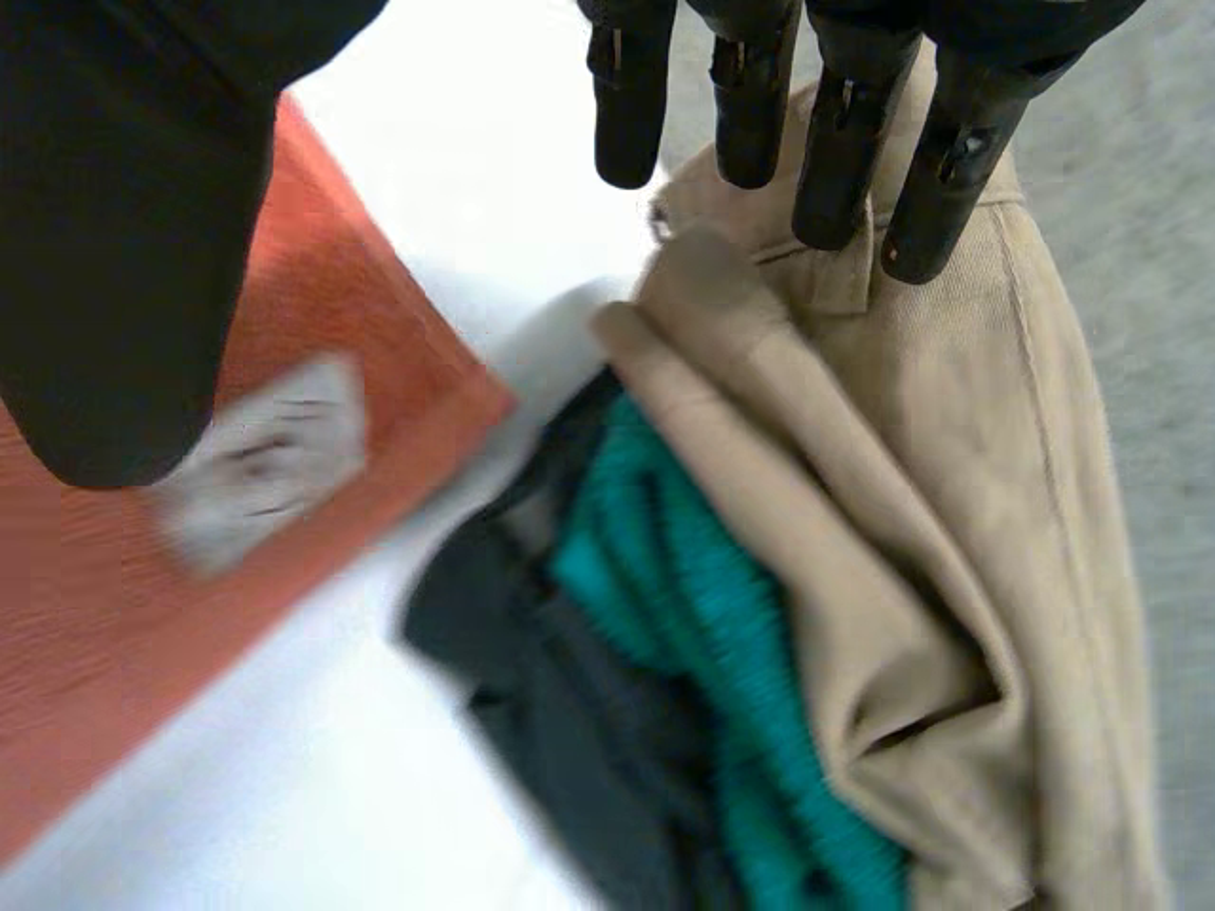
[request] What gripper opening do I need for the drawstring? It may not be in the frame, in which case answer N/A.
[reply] N/A
